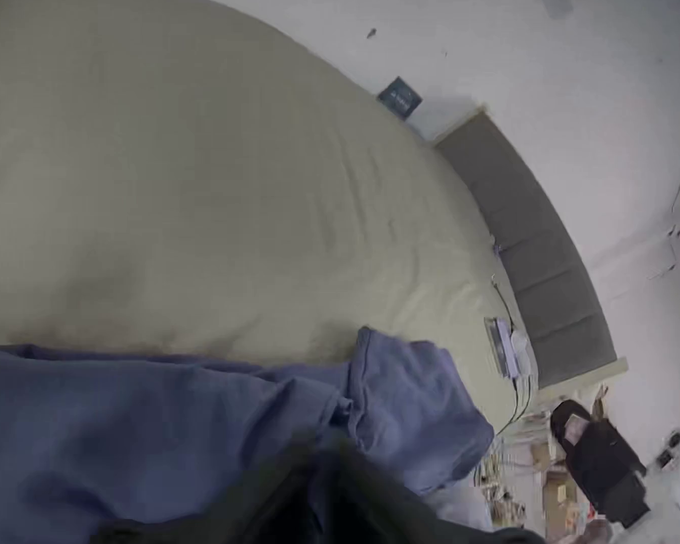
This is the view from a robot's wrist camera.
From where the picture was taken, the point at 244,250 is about 213 mm away.
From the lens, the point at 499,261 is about 893 mm away.
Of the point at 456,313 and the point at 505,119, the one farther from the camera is the point at 505,119.
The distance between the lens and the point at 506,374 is 588 mm.
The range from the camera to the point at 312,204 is 304 mm.
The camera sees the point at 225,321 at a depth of 176 mm.
